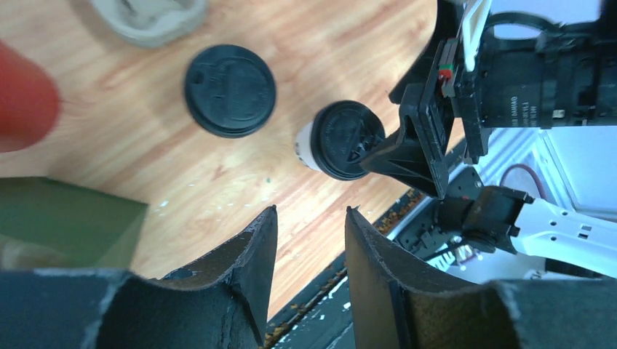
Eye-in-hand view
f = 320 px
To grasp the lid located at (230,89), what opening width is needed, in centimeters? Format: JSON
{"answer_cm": 8.4}
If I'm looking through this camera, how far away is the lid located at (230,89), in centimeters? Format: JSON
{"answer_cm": 29.6}
